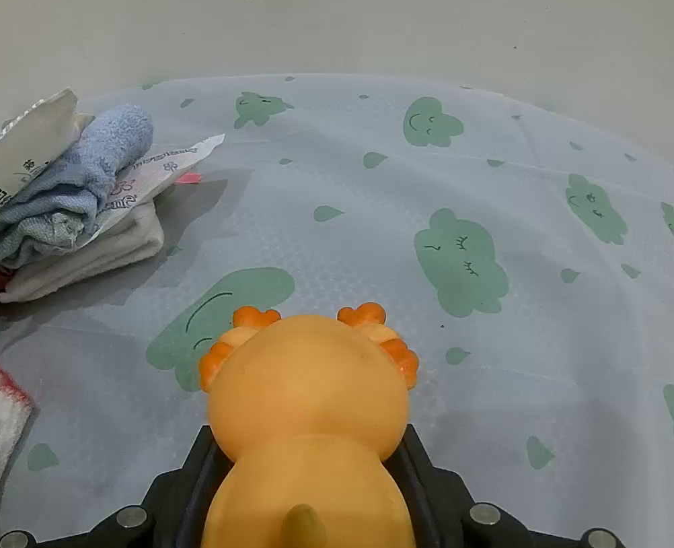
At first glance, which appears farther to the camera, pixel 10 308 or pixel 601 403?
pixel 10 308

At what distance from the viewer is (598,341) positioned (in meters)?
0.15

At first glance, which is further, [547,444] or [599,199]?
[599,199]

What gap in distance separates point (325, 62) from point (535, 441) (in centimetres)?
32.8

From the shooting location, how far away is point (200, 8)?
302mm

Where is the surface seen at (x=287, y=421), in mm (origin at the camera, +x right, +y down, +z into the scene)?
(-10, 31, 84)

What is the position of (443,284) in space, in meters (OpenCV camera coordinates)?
(0.043, 0.004, 0.166)

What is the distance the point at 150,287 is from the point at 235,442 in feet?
0.33

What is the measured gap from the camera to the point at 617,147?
291 millimetres

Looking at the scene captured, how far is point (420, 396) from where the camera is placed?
129 millimetres

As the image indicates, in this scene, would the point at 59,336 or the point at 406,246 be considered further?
the point at 406,246

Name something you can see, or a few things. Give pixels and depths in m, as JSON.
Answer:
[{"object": "blue towel", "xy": [74, 190], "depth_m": 0.131}, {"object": "orange rubber animal toy", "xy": [309, 413], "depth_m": 0.085}, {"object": "tablecloth", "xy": [545, 224], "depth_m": 0.201}]

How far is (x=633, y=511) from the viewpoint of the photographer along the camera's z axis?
94mm

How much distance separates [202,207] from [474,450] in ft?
0.55

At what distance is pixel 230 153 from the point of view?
0.25 metres

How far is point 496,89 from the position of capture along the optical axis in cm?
31.8

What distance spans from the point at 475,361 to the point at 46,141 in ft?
0.55

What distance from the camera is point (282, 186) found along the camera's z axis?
217 mm
